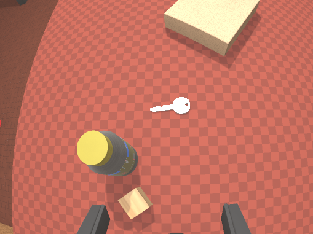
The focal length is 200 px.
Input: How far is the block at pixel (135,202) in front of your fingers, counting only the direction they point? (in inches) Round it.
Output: 3 inches
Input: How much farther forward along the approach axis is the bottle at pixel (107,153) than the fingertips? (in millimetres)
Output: 51 millimetres
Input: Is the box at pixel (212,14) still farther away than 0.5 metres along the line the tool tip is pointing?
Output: nope
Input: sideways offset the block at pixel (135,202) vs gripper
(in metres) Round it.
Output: left by 0.04 metres
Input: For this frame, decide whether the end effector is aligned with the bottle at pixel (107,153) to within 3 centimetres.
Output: nope
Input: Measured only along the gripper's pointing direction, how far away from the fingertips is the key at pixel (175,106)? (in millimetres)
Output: 163 millimetres
